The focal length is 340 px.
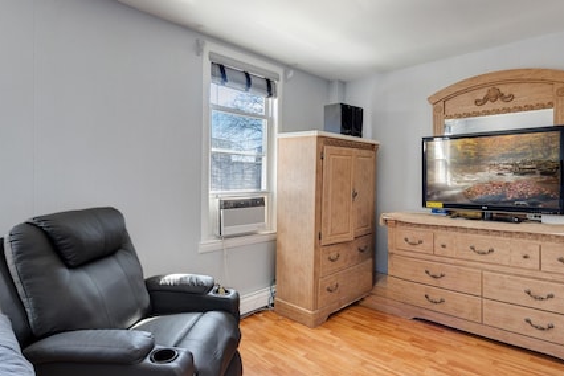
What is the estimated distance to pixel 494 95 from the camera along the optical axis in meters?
2.85

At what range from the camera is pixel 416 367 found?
7.14ft

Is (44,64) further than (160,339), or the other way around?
(44,64)

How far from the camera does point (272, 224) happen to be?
3.47 metres

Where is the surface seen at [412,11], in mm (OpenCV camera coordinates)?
(920, -1235, 2323)

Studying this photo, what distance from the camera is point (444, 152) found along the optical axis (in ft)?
9.59

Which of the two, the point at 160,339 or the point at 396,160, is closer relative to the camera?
the point at 160,339

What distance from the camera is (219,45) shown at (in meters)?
2.93

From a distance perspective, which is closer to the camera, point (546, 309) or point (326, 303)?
point (546, 309)

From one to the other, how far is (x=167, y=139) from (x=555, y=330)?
3.04 metres

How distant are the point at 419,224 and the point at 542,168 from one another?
3.26ft

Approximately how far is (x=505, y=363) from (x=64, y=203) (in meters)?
3.01

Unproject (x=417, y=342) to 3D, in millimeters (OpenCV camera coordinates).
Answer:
(1034, 1166, 2509)

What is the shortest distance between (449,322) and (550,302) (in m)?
0.73

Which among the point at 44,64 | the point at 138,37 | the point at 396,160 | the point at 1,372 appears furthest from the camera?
the point at 396,160

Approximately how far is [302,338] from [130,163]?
5.92ft

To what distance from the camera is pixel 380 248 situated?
148 inches

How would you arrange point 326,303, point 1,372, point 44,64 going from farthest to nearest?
point 326,303 > point 44,64 > point 1,372

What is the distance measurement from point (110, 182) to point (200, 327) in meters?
1.22

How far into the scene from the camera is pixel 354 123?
3.52m

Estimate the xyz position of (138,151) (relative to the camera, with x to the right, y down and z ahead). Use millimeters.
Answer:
(-1000, -256, 2508)

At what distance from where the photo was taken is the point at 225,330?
1793 millimetres

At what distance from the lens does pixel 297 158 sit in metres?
3.00
